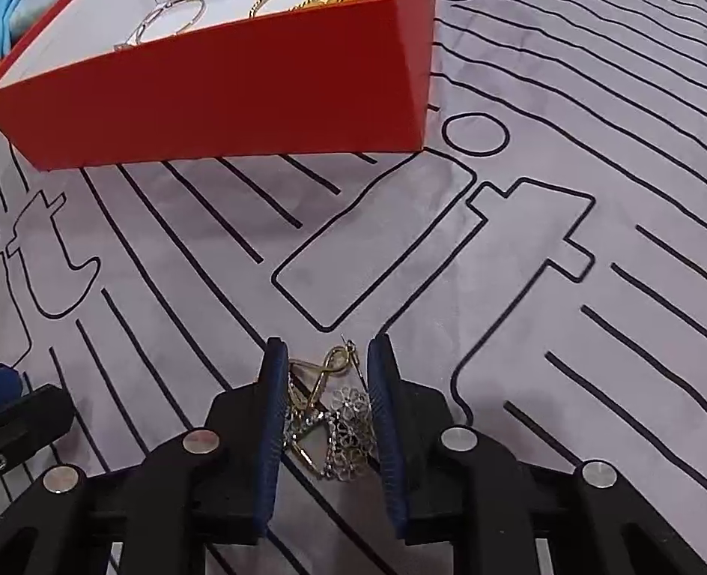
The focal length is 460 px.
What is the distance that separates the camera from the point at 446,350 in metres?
0.135

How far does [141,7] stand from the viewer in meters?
0.283

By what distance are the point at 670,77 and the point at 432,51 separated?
0.115 m

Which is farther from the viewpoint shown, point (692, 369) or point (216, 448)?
point (692, 369)

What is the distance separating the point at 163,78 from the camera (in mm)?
148

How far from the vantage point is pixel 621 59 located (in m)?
0.168

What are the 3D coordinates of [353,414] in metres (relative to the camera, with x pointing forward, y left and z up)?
(0.133, 0.000, -0.037)

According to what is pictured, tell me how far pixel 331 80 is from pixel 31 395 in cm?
14.5

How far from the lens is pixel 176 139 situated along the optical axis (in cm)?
18.3

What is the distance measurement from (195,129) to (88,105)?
5.3cm

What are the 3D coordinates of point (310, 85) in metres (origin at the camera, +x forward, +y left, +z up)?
(0.146, 0.014, 0.068)

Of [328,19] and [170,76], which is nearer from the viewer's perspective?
[328,19]

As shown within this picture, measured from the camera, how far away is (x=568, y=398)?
0.393 feet

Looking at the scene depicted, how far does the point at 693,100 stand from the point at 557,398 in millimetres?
145

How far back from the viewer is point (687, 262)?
0.410 ft

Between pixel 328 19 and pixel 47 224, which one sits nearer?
pixel 328 19

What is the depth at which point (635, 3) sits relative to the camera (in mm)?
184

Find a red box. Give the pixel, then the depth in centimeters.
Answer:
[234, 95], 15.4 centimeters
